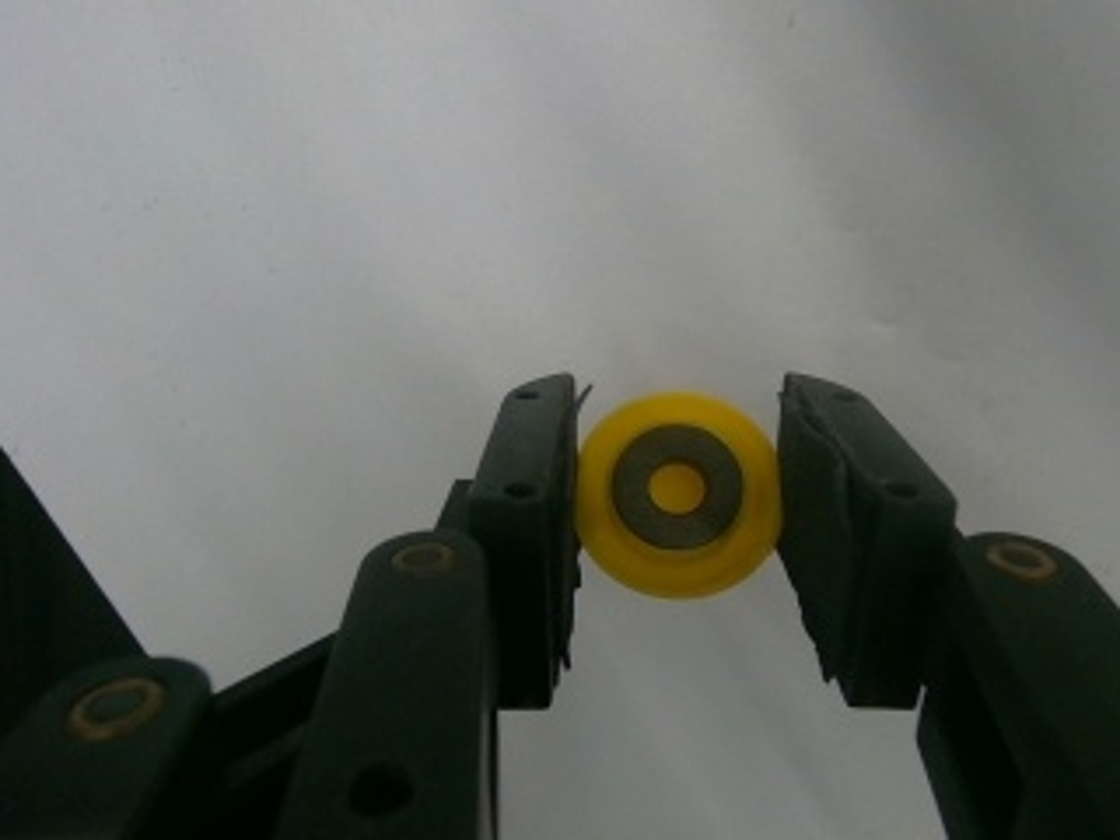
The real-world width of the small round yellow wheel is close to 0.023 m.
The depth of the small round yellow wheel is 0.088 m.
